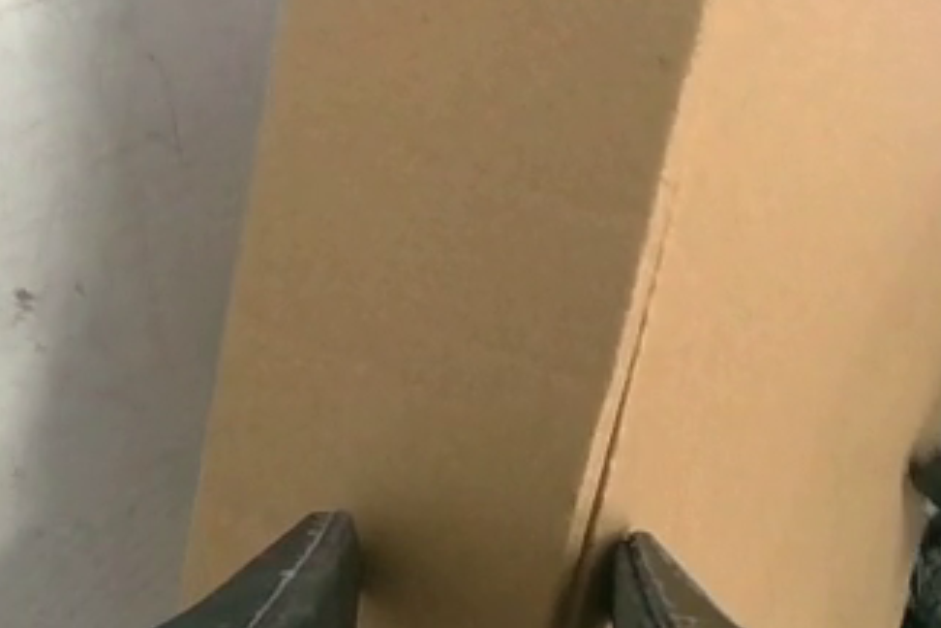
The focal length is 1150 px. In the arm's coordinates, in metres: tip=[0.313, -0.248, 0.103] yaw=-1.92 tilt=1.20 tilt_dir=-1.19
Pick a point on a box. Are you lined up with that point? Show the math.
Box: at (672, 56)
Going straight down, the gripper lands at: (481, 548)
Gap right in the image ≈ 0.003 m
Gap up in the image ≈ 0.062 m
Image right, in the arm's axes = (cos(yaw), sin(yaw)) = (cos(-1.92), sin(-1.92)) = (-0.342, -0.940)
Image up, in the arm's axes = (-sin(yaw), cos(yaw)) = (0.940, -0.342)
Move = gap right × image right + gap up × image up = 0.003 × (-0.342, -0.940) + 0.062 × (0.940, -0.342) = (0.057, -0.024) m
New position = tip + move = (0.313, -0.248) + (0.057, -0.024) = (0.370, -0.272) m
Length of the move = √(0.057² + (-0.024)²) = 0.062 m
Lined up (within 0.02 m)? 0.062 ≥ 0.02, so no
